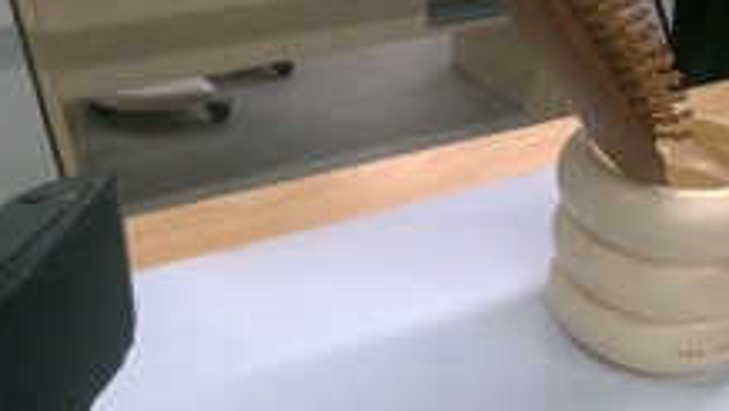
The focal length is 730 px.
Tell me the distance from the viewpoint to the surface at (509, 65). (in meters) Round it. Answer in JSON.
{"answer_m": 1.94}

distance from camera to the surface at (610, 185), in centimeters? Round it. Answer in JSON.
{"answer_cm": 30}

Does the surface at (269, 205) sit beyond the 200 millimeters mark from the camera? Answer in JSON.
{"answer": true}

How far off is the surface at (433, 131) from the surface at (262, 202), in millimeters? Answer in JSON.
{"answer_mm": 1411}

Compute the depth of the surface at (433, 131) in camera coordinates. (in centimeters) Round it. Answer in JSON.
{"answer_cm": 189}

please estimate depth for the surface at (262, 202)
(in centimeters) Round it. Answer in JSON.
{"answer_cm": 52}

